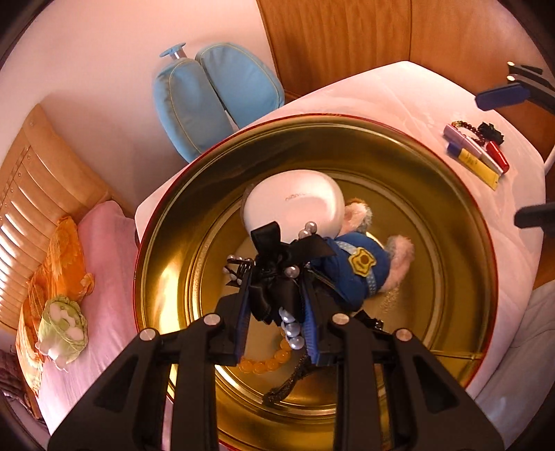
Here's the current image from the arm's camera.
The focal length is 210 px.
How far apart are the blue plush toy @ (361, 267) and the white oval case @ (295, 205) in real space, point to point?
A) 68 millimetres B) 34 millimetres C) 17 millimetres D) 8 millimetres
A
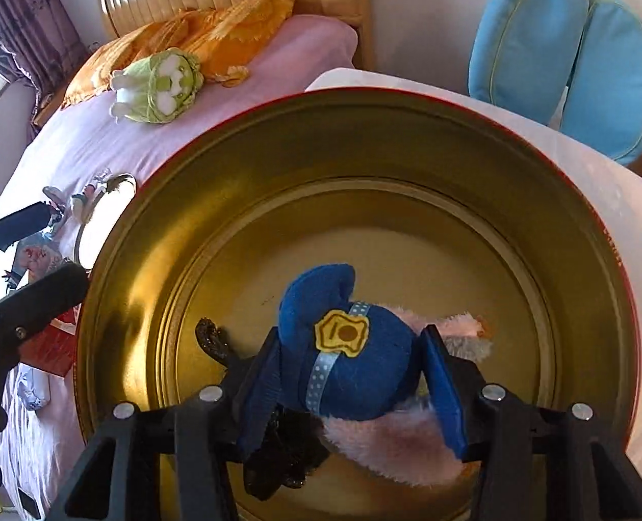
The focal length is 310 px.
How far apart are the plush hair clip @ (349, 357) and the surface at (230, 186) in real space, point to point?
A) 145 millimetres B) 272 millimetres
A
